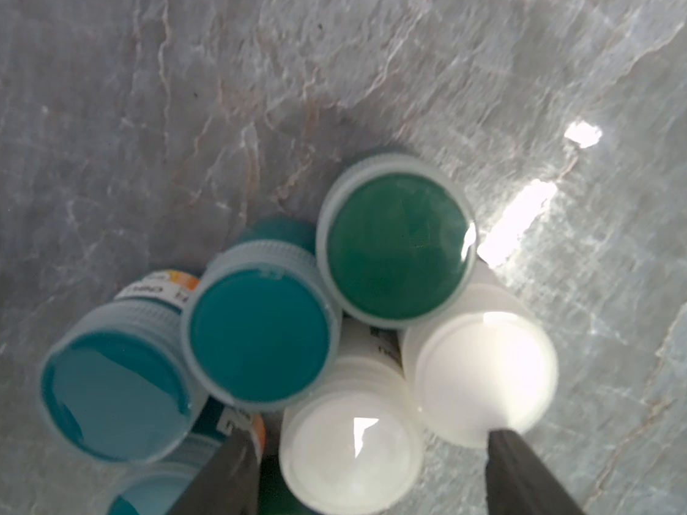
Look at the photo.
The estimated depth of the green-lidded can at (x=397, y=238) from the camera is 8.2 centimetres.
In this image, the depth of point (x=16, y=457) is roughly 14.0 centimetres.
The photo places point (x=57, y=272) at a depth of 12.0 centimetres.
The distance of the green-lidded can at (x=397, y=238) from point (x=499, y=134) is about 4.8 centimetres.
Between point (x=100, y=373) and point (x=675, y=407), the distance is 16.7 centimetres.
Point (x=670, y=171) has a depth from the camera of 10.9 centimetres.
From the lens, point (x=499, y=134) is about 10.6 centimetres away.
Point (x=100, y=373) sits 9.2 centimetres from the camera.
